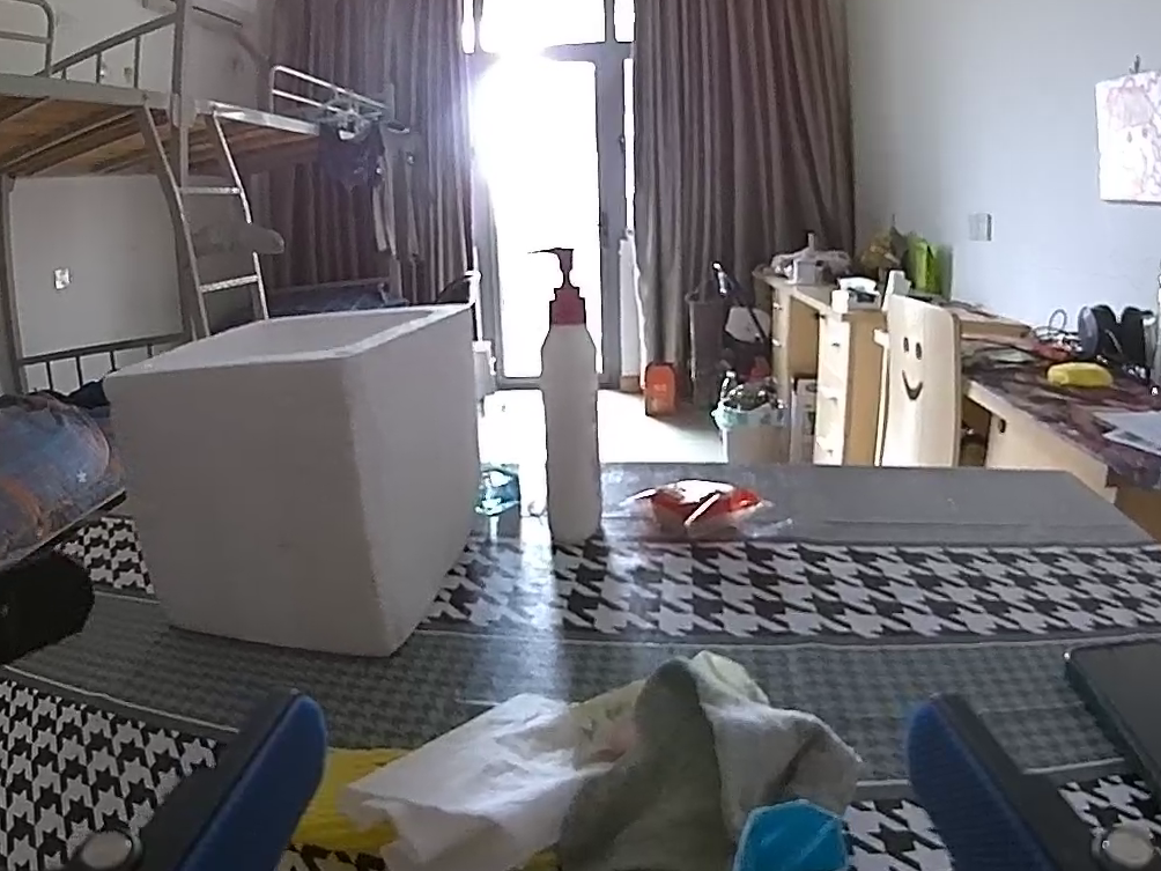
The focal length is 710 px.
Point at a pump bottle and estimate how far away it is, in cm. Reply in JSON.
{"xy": [571, 423], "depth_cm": 45.2}
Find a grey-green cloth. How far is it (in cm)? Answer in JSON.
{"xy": [683, 773], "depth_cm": 22.7}
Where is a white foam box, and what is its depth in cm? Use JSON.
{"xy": [300, 472], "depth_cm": 31.1}
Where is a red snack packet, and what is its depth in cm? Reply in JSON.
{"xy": [705, 506], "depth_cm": 47.4}
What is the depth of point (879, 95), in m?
2.766
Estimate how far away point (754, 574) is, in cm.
43.2
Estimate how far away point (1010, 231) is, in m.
1.768
